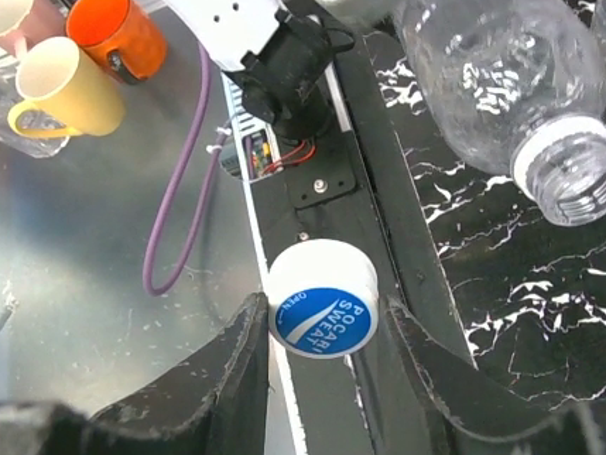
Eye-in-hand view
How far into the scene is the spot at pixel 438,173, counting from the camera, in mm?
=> 539
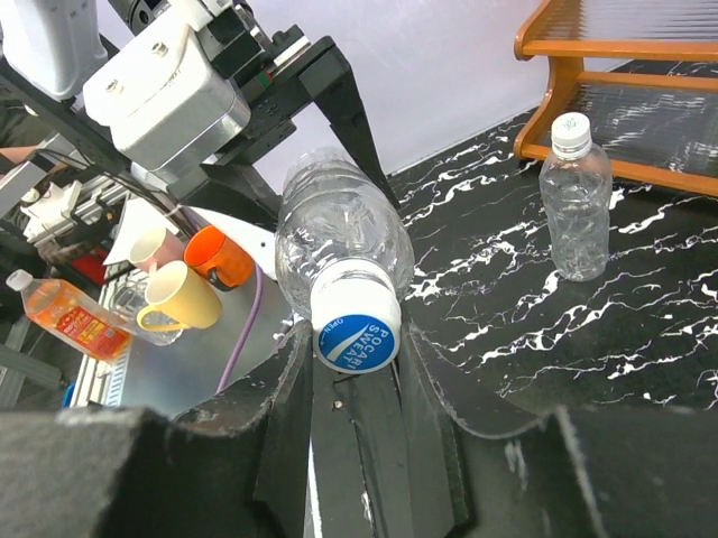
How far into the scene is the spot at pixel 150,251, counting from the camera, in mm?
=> 762
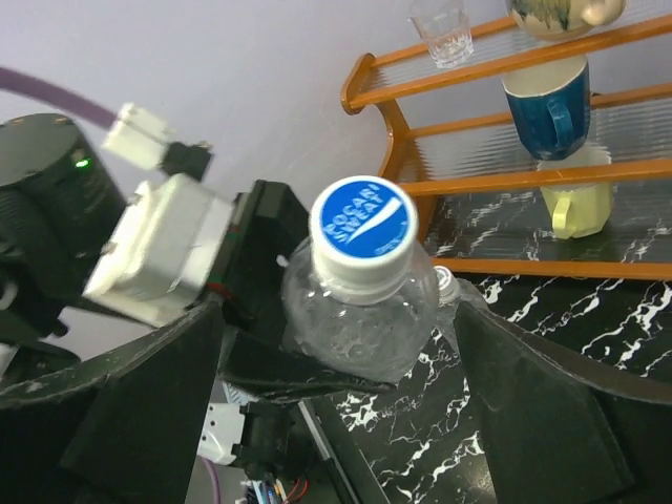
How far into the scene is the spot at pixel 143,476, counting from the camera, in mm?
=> 90
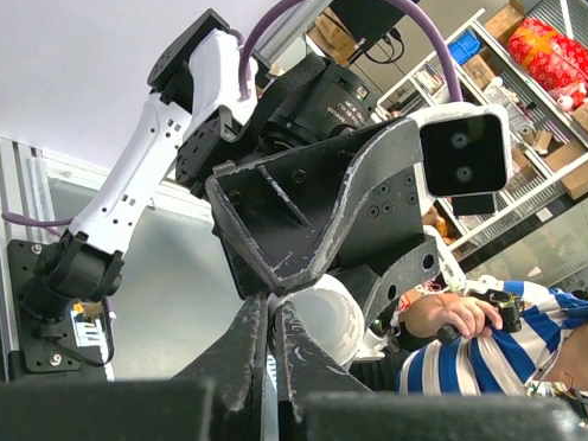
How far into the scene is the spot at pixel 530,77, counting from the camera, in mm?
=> 3566
